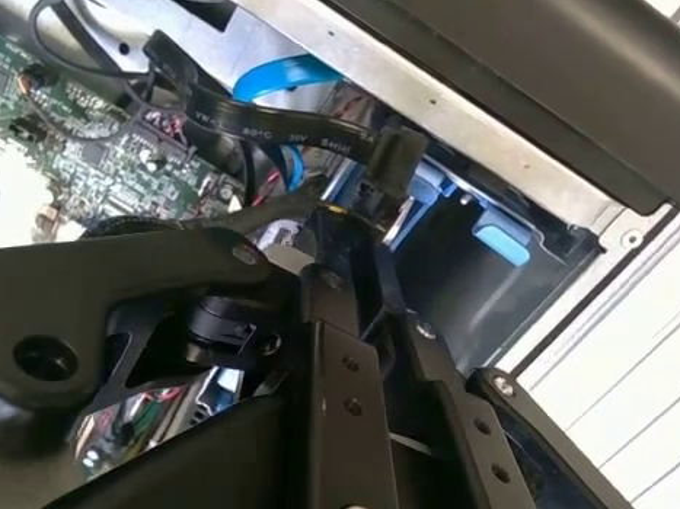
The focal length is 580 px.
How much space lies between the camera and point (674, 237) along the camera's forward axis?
12.54 inches

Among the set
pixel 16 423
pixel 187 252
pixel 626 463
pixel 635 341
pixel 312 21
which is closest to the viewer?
pixel 16 423

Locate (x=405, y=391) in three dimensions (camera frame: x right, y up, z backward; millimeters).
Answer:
(12, -26, -108)

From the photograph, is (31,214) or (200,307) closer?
(200,307)

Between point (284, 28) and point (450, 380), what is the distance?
86 millimetres

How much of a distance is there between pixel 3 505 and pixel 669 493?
17.48 inches

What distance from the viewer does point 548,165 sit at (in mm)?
141

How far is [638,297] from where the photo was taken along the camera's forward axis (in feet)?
1.103

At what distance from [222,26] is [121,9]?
0.120ft

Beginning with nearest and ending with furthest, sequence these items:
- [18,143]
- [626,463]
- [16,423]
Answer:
[16,423], [18,143], [626,463]

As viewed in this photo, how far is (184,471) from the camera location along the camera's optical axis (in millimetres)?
69

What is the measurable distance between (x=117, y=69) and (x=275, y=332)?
235mm

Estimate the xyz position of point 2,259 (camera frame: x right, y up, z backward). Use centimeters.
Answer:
(-4.8, -0.1, -7.9)

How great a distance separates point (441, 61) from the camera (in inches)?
5.27

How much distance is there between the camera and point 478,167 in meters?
0.154

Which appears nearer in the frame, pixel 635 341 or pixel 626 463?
pixel 635 341

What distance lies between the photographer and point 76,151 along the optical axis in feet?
1.010

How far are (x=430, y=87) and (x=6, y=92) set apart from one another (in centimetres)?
25.9

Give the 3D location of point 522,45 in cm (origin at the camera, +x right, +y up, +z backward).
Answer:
(4.1, 4.7, -13.1)

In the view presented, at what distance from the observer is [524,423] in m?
0.108

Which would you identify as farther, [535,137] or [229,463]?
[535,137]

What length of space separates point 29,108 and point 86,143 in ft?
0.112

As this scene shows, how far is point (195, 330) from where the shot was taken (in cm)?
10.6
